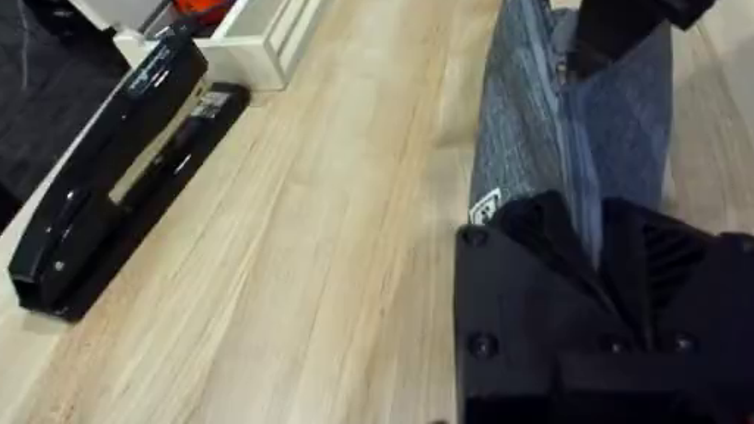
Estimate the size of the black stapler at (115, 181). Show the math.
Real size ≈ 16.9 cm
Edge pixels: (20, 303), (206, 65)
Size in pixels = √((206 − 20)² + (303 − 65)²) = 302 px
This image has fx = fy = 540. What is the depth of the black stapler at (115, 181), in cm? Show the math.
Distance from the camera = focal length × real size / size in pixels = 540 × 16.9 / 302 = 30.2 cm
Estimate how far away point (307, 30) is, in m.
0.433
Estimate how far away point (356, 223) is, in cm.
30.3
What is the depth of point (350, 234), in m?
0.298
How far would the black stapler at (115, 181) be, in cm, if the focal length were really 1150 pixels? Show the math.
Distance from the camera = focal length × real size / size in pixels = 1150 × 16.9 / 302 = 64.4 cm
